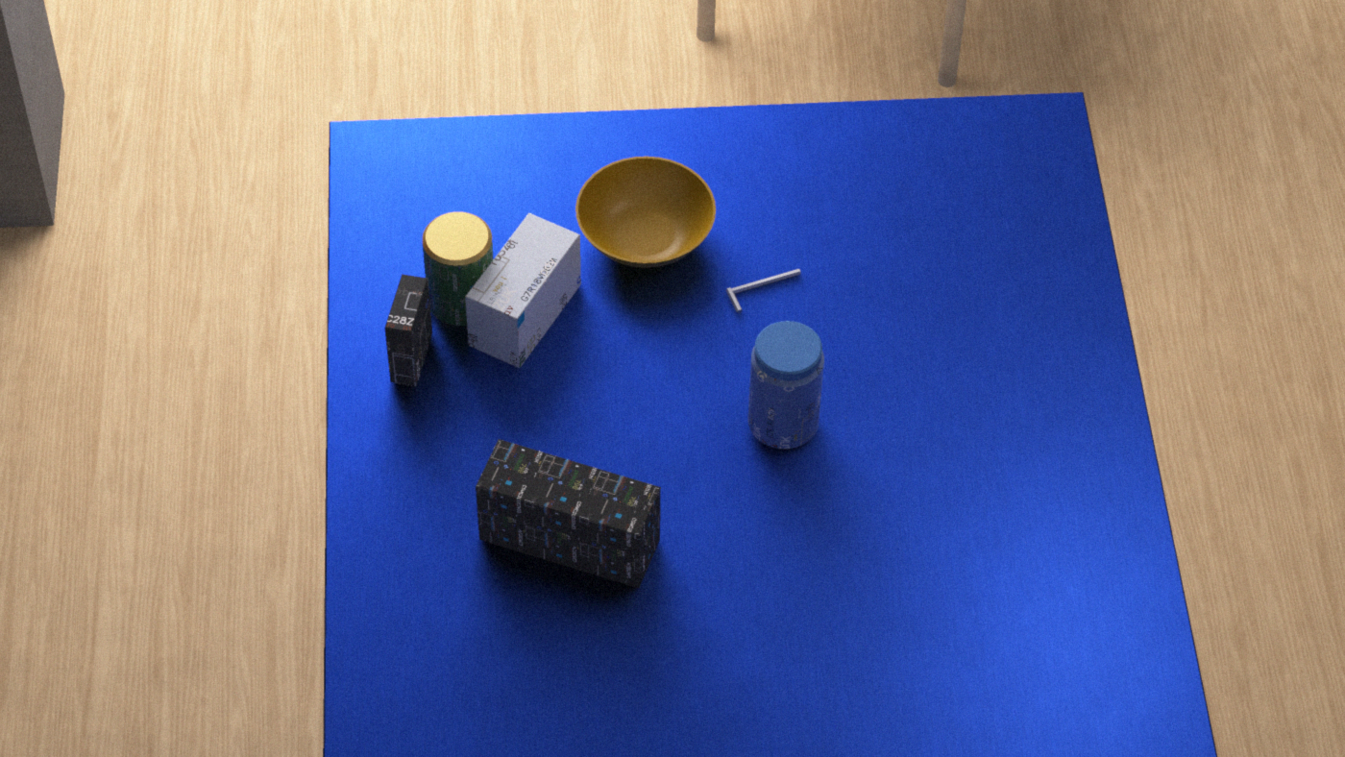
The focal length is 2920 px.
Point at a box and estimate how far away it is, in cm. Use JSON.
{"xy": [569, 513], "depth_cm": 288.3}
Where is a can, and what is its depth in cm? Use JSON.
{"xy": [454, 261], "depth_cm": 305.9}
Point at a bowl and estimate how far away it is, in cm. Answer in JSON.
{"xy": [646, 210], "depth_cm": 324.2}
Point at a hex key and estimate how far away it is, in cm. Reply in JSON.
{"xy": [756, 284], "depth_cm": 317.9}
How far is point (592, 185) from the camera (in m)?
3.218
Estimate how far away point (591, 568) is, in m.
2.946
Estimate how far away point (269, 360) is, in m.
4.131
